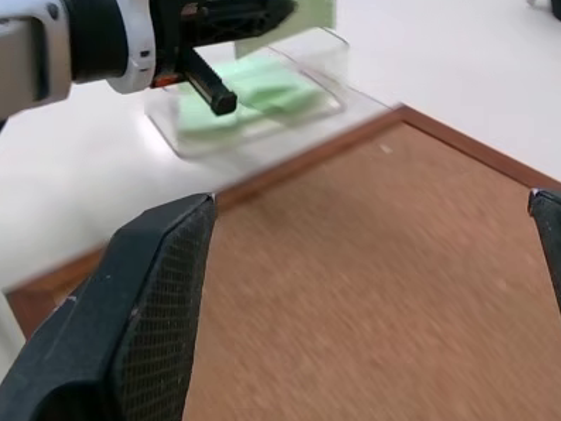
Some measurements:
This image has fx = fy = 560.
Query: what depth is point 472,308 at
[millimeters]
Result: 265 mm
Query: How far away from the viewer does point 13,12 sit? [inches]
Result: 8.4 in
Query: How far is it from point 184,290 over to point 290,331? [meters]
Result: 0.187 m
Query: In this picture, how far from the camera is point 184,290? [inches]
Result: 3.3 in
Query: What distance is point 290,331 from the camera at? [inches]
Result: 10.4 in
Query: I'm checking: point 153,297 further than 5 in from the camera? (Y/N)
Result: N
